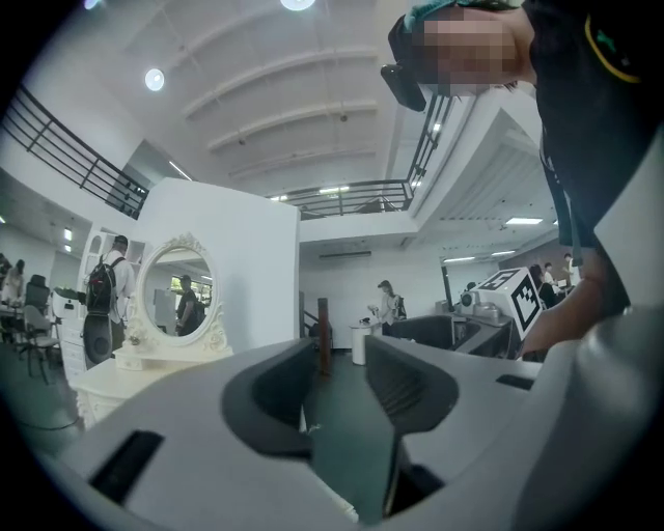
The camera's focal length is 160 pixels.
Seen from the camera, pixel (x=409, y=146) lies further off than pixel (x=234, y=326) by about 2.29 m.
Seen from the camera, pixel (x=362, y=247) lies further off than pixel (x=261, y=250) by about 2.42 m.
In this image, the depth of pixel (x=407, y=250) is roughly 3.86 m.
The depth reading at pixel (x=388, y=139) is 3.43 m.
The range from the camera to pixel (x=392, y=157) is 3.80 m.
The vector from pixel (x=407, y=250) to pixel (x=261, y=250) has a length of 3.61 m.
